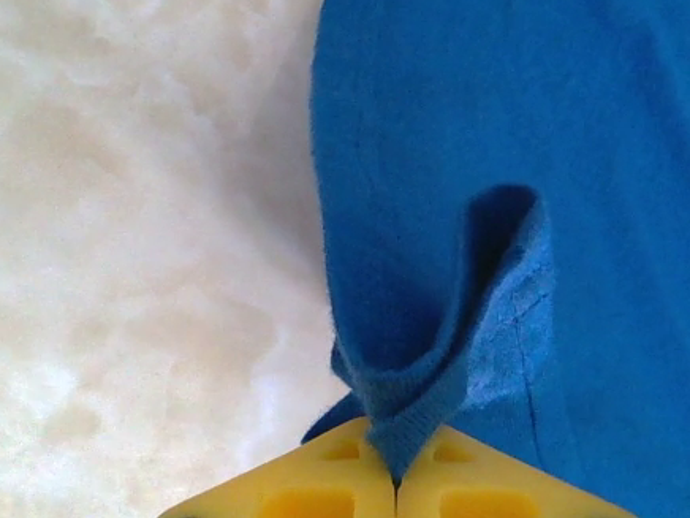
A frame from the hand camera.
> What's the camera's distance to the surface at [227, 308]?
Close to 17.9 cm.
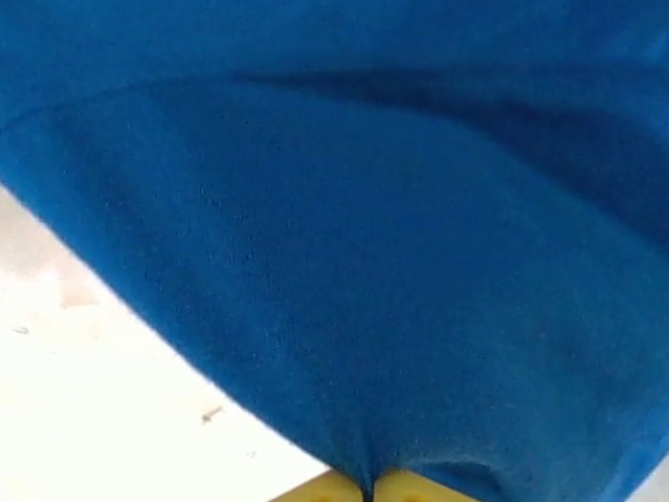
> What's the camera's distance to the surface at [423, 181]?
Close to 18.4 cm.
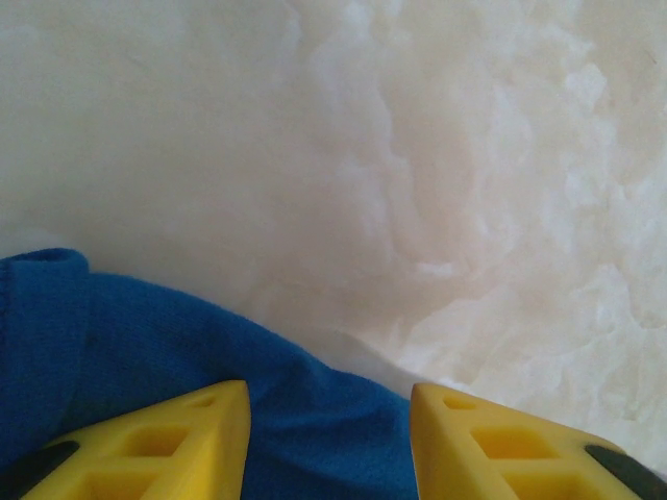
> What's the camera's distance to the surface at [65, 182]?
Close to 7.7 cm.
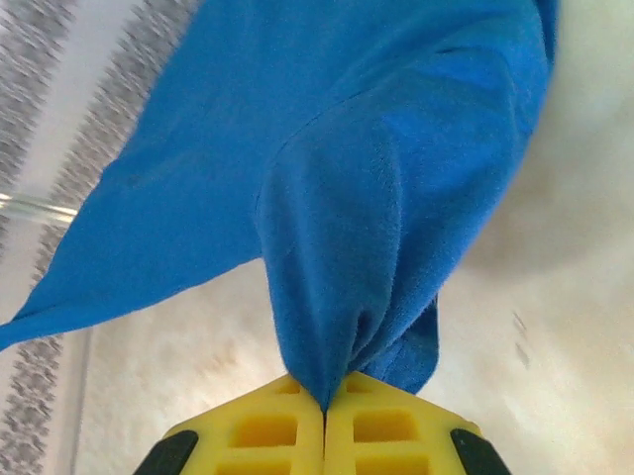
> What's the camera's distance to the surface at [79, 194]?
Close to 86.0 cm.
